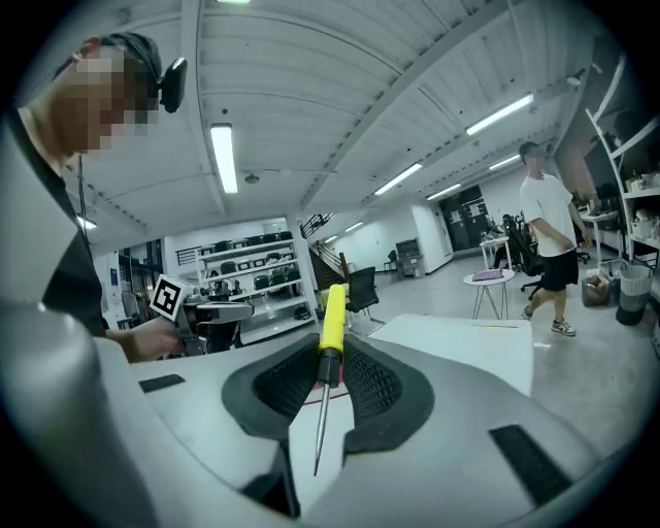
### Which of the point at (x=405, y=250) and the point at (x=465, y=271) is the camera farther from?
The point at (x=405, y=250).

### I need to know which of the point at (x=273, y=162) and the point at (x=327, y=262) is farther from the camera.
The point at (x=327, y=262).

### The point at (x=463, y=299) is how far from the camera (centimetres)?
222 centimeters.

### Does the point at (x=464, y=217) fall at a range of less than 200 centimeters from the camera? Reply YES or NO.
NO.

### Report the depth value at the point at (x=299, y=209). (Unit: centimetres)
393 centimeters.

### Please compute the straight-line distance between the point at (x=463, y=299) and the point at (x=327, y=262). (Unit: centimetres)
417 centimeters.

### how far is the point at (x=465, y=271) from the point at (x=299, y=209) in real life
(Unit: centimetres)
482 centimeters.

